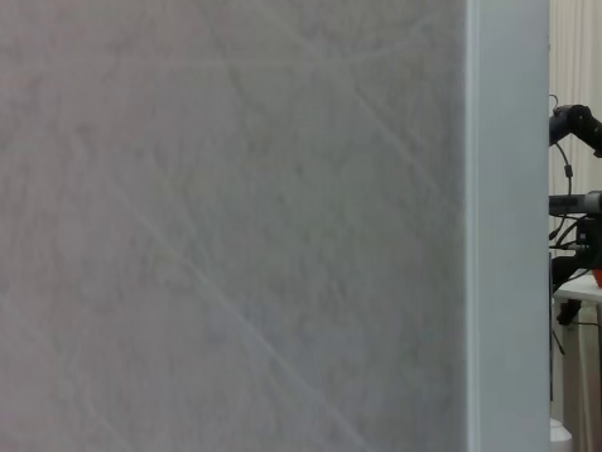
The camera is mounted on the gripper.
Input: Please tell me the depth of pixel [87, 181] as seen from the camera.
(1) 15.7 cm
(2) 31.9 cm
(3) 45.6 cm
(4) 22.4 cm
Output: 3
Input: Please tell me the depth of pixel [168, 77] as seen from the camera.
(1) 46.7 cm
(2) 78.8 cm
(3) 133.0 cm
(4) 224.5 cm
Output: 1
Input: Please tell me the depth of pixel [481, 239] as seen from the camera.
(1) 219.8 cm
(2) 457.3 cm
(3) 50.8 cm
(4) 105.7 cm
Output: 3
